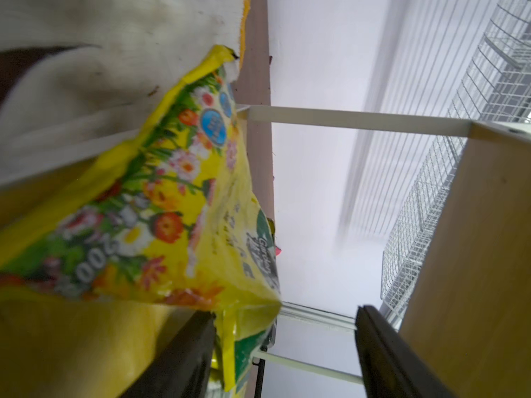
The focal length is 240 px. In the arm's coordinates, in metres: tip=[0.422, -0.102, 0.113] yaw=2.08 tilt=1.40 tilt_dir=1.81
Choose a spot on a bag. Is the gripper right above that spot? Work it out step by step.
Bag: at (146, 210)
Spot straight below the gripper: (254, 313)
Error right in the image: about 0.001 m
Error up in the image: about 0.052 m
Image right, in the arm's axes = (cos(yaw), sin(yaw)) = (cos(2.08), sin(2.08)) = (-0.487, 0.873)
Image up, in the arm's axes = (-sin(yaw), cos(yaw)) = (-0.873, -0.487)
Move = error right * image right + error up * image up = 0.001 * (-0.487, 0.873) + 0.052 * (-0.873, -0.487) = (-0.046, -0.024) m
Goal = tip + move = (0.422, -0.102) + (-0.046, -0.024) = (0.376, -0.126) m
Distance to move = sqrt((-0.046)^2 + (-0.024)^2) = 0.052 m
Lined up (within 0.02 m)? 0.052 >= 0.02, so no
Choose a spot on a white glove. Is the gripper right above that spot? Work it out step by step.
White glove: at (87, 31)
Spot straight below the gripper: (254, 313)
Error right in the image: about 0.049 m, after correcting for the viewing angle (in raw pixels, the point is left of the landing spot)
Error up in the image: about 0.083 m
Image right, in the arm's axes = (cos(yaw), sin(yaw)) = (cos(2.08), sin(2.08)) = (-0.487, 0.873)
Image up, in the arm's axes = (-sin(yaw), cos(yaw)) = (-0.873, -0.487)
Move = error right * image right + error up * image up = 0.049 * (-0.487, 0.873) + 0.083 * (-0.873, -0.487) = (-0.096, 0.002) m
Goal = tip + move = (0.422, -0.102) + (-0.096, 0.002) = (0.326, -0.100) m
Distance to move = sqrt((-0.096)^2 + 0.002^2) = 0.096 m
Lined up (within 0.02 m)? 0.096 >= 0.02, so no
